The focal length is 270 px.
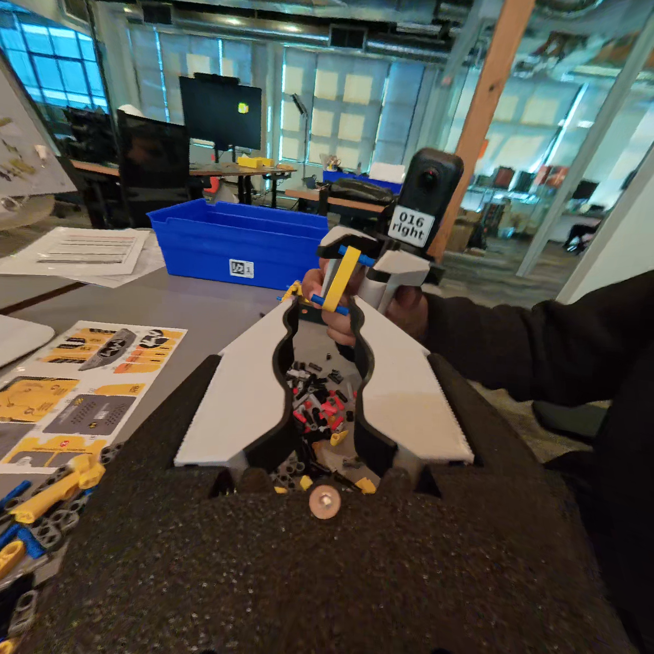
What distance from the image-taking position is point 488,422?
72mm

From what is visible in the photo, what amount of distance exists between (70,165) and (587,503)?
28.80 inches

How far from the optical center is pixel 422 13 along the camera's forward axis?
12.195 feet

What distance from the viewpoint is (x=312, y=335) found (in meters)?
0.390

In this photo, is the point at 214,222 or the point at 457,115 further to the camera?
the point at 457,115

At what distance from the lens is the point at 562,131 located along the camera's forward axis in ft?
15.162

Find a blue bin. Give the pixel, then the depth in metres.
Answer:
(240, 240), 0.444 metres

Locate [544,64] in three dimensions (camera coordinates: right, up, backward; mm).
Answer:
(3385, 4091, -4277)

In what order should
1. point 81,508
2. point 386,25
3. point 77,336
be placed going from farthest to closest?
point 386,25
point 77,336
point 81,508

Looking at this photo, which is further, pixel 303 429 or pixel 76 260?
pixel 76 260

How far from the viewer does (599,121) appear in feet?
8.942

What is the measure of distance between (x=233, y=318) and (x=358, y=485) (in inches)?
10.92

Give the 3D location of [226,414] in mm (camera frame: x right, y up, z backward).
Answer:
(-27, -23, -73)

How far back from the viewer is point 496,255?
14.371 feet

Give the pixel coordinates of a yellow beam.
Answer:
(341,276)

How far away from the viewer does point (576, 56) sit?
12.795 feet

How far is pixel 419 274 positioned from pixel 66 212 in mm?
4492

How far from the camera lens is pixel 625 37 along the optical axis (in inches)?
129.19

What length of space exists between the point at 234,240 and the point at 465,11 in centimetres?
547.0
